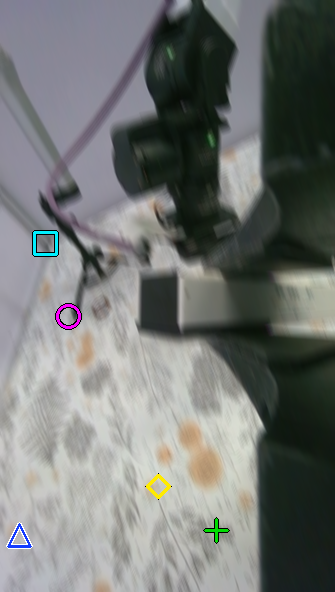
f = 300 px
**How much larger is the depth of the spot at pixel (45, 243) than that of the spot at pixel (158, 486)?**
The spot at pixel (45, 243) sits 60.0 cm further back.

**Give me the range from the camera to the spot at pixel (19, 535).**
The depth is 37.5 cm.

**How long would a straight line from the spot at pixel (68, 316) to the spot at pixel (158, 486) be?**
About 40.0 cm apart.

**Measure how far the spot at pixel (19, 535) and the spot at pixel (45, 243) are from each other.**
Straight line: 75.9 cm.

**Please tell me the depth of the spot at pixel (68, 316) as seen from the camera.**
Close to 63.8 cm.

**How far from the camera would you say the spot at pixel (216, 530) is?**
29.0 cm from the camera.

